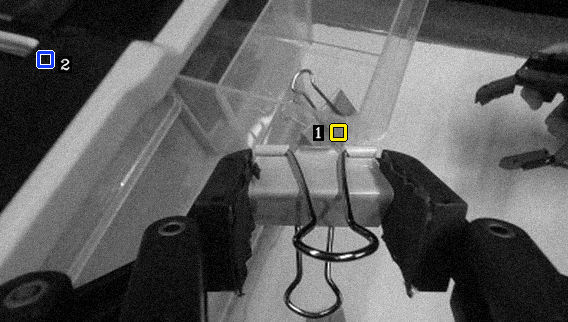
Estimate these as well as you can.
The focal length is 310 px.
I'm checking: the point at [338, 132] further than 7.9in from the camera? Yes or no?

No.

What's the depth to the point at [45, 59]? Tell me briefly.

In camera coordinates, the point at [45, 59] has a depth of 5.5in.

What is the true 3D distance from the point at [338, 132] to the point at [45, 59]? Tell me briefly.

The segment joining the point at [338, 132] and the point at [45, 59] has a length of 5.3in.

